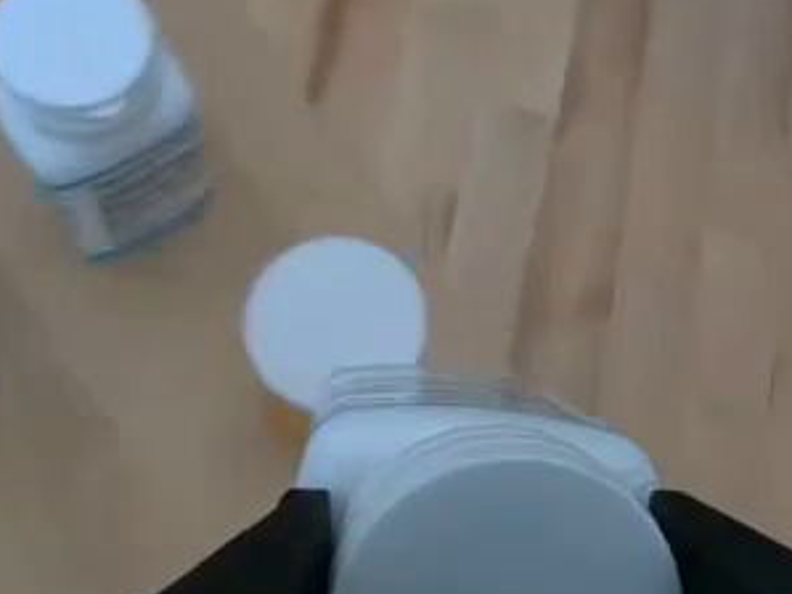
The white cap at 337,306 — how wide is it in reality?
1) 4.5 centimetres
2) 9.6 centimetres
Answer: 1) 4.5 centimetres
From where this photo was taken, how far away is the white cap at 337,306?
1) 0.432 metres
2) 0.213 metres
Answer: 2) 0.213 metres
